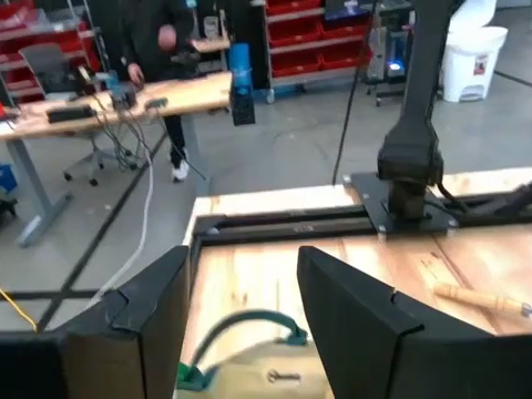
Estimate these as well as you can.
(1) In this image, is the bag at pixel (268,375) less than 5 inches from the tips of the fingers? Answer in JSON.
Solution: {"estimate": false}
